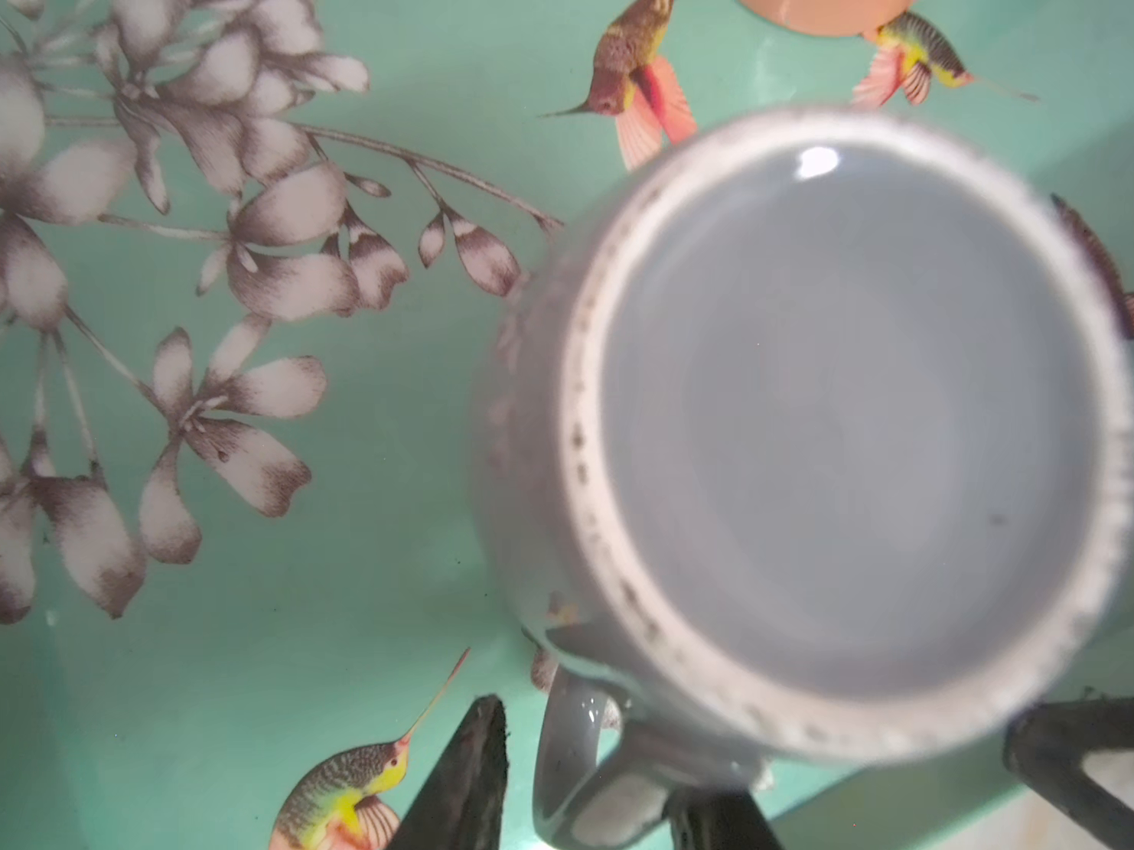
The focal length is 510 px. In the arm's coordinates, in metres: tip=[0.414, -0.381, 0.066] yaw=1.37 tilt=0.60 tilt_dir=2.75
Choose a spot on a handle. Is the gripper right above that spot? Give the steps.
Handle: pixel (689, 763)
Where the gripper would land: (555, 658)
Error right in the picture ~ 0.009 m
Error up in the picture ~ 0.009 m, after correcting for the viewing angle (in raw pixels, the point is below the landing spot)
Picture right, in the arm's axes = (cos(yaw), sin(yaw)) = (cos(1.37), sin(1.37)) = (0.199, 0.980)
Picture up, in the arm's axes = (-sin(yaw), cos(yaw)) = (-0.980, 0.199)
Move = error right * picture right + error up * picture up = 0.009 * (0.199, 0.980) + 0.009 * (-0.980, 0.199) = (-0.007, 0.011) m
Goal = tip + move = (0.414, -0.381) + (-0.007, 0.011) = (0.407, -0.370) m
Length of the move = sqrt((-0.007)**2 + 0.011**2) = 0.013 m
Lined up (within 0.02 m)? 0.013 < 0.02, so yes
